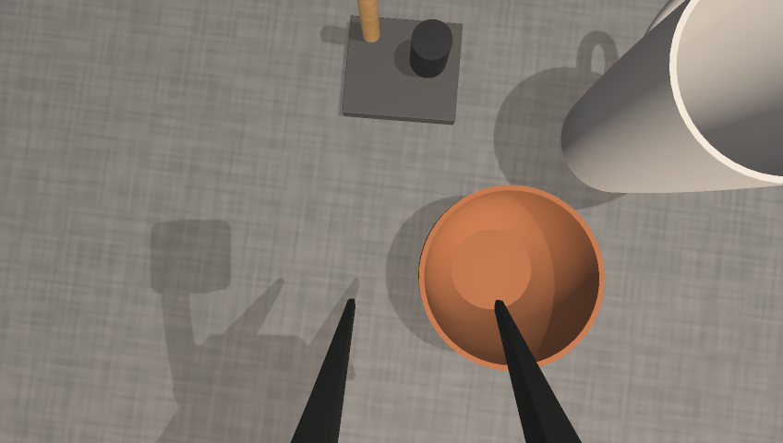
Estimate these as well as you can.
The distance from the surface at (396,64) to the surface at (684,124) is 179 mm.
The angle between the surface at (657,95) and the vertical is 1 deg.
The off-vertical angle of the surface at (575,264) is 19 deg.
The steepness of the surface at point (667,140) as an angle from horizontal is 89 deg.
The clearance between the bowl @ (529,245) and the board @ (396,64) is 61 mm.
